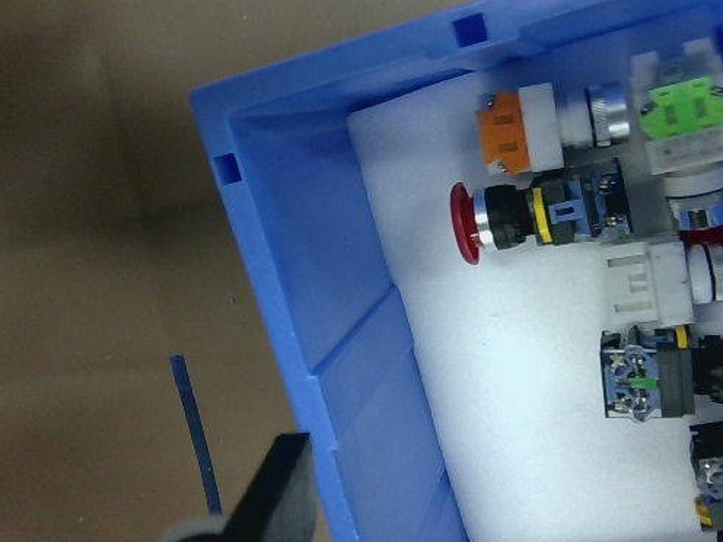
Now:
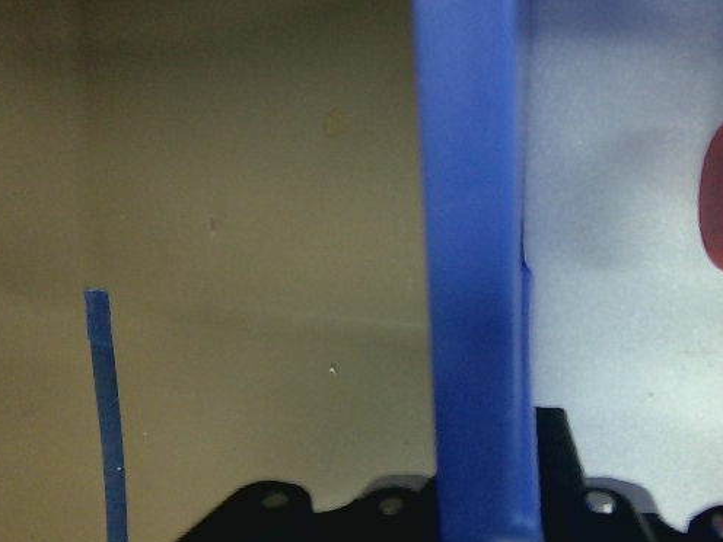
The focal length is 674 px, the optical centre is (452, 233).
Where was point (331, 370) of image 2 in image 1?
hidden
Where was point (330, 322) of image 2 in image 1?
hidden
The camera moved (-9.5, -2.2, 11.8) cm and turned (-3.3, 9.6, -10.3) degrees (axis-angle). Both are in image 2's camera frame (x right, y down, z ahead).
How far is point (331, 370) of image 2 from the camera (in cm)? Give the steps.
In image 1: hidden, so can't triangulate
Depth ≈ 25.1 cm
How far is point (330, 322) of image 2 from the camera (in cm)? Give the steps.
In image 1: hidden, so can't triangulate
Depth ≈ 24.7 cm
